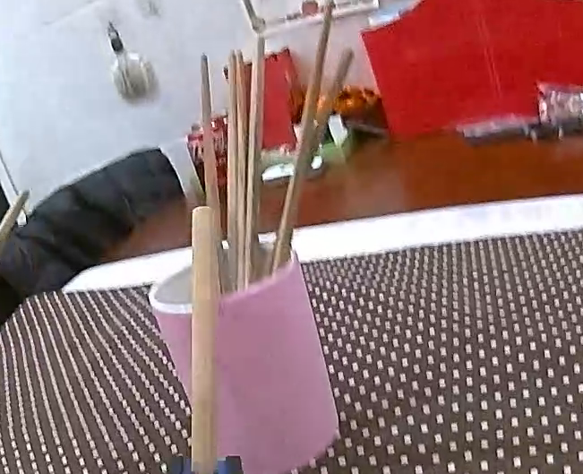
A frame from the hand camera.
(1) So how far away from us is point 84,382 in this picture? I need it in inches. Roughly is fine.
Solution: approx. 17 in
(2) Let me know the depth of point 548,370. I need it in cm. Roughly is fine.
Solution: approx. 30 cm
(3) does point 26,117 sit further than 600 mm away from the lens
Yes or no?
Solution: yes
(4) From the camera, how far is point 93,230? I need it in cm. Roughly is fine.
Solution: approx. 88 cm
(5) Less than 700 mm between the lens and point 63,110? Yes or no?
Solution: no
